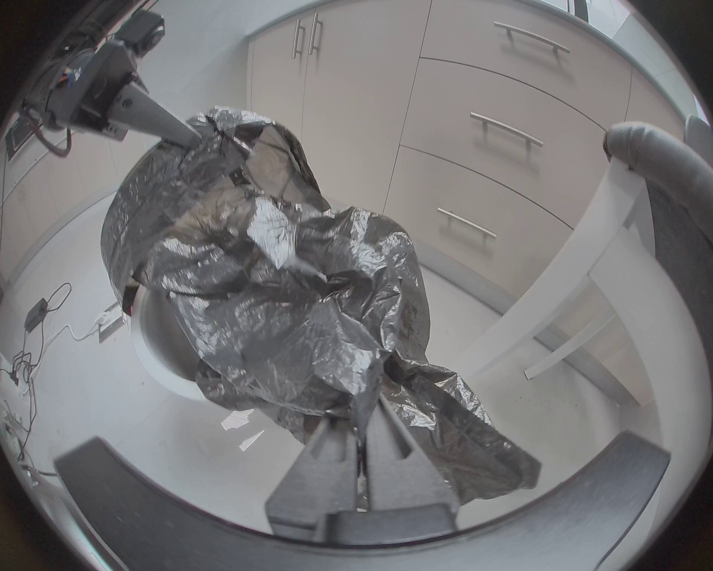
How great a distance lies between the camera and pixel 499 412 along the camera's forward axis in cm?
32.1

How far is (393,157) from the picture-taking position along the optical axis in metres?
0.442

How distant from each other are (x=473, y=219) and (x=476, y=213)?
1.7 cm

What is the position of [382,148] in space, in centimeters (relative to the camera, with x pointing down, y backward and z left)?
(-36.2, -44.3, -6.9)

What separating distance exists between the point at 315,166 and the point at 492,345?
0.708 metres

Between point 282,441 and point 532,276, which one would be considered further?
point 532,276

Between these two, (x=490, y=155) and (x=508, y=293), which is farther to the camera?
(x=508, y=293)

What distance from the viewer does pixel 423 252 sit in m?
0.588

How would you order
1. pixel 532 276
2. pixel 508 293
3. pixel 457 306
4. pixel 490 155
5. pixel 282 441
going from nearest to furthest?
pixel 282 441
pixel 490 155
pixel 532 276
pixel 508 293
pixel 457 306

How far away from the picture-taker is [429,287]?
0.562 m

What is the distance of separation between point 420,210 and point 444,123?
0.727ft

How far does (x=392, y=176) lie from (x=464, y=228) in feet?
0.767

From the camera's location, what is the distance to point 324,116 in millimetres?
471

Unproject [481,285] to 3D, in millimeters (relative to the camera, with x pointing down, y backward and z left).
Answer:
(-2, -519, -379)

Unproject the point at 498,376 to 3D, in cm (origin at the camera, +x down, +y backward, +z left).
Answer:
(22.4, -38.3, -35.5)

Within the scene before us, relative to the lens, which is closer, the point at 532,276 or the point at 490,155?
the point at 490,155

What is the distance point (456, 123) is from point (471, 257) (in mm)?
324

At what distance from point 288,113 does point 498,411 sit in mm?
1084

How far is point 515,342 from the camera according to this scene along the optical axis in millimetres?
130

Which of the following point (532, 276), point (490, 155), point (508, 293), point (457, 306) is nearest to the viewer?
point (490, 155)

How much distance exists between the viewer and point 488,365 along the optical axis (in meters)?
0.167

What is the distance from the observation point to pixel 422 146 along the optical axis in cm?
38.4

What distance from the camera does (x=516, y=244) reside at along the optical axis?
36.8 centimetres
